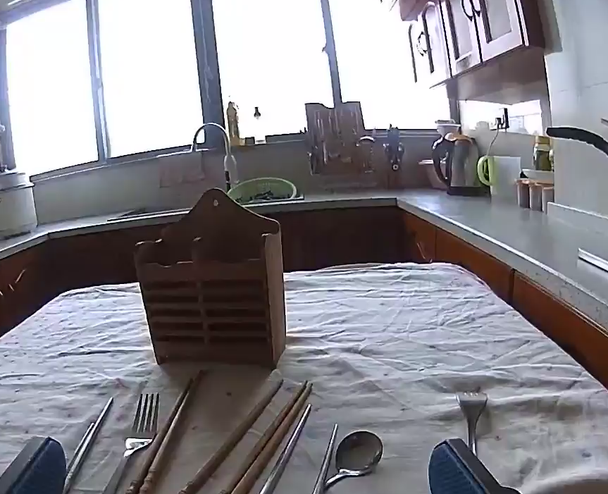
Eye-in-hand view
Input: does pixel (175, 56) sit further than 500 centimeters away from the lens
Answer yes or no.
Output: no
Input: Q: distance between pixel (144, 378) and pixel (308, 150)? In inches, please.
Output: ~64.4 inches
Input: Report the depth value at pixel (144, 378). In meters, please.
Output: ~0.417 meters
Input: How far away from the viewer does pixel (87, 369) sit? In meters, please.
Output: ~0.440 meters
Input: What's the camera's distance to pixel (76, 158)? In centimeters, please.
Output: ~226.5 centimeters
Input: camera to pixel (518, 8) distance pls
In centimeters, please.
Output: ~92.8 centimeters
